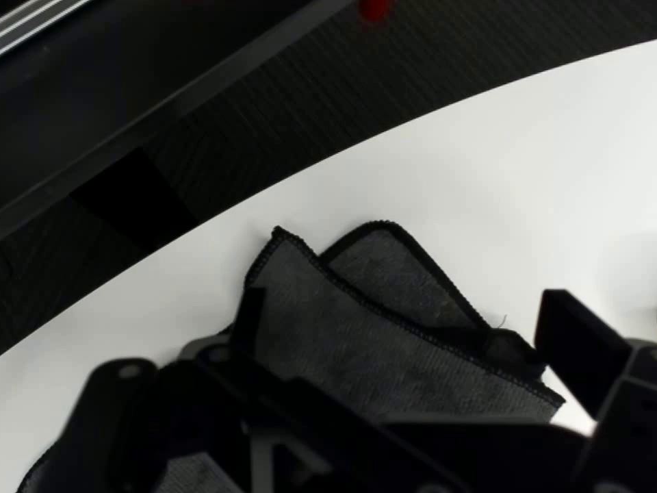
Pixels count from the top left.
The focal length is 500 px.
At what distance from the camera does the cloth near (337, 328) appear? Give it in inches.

9.7

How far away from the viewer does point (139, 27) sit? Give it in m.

0.194

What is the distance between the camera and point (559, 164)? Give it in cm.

29.0

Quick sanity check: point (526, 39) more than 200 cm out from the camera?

No.

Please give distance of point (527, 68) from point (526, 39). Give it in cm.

7.7

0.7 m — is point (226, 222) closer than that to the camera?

Yes.

